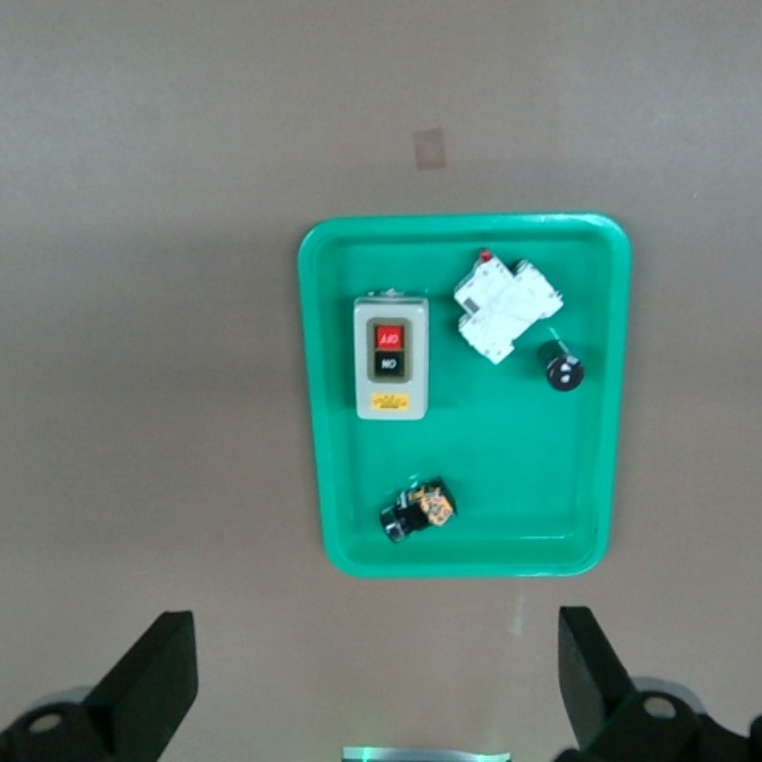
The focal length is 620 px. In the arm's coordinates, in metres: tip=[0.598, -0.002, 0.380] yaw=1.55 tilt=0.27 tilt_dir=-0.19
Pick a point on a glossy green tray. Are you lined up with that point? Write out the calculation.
Glossy green tray: pixel (337, 477)
Where the gripper would land: (424, 319)
Gap right in the image ≈ -0.082 m
Gap up in the image ≈ -0.149 m
Image right, in the arm's axes = (cos(yaw), sin(yaw)) = (cos(1.55), sin(1.55)) = (0.021, 1.000)
Image up, in the arm's axes = (-sin(yaw), cos(yaw)) = (-1.000, 0.021)
Move = gap right × image right + gap up × image up = -0.082 × (0.021, 1.000) + (-0.149) × (-1.000, 0.021) = (0.147, -0.085) m
New position = tip + move = (0.598, -0.002) + (0.147, -0.085) = (0.745, -0.087) m
Distance to move = √(0.147² + (-0.085)²) = 0.170 m
Lined up (within 0.02 m)? 0.170 ≥ 0.02, so no
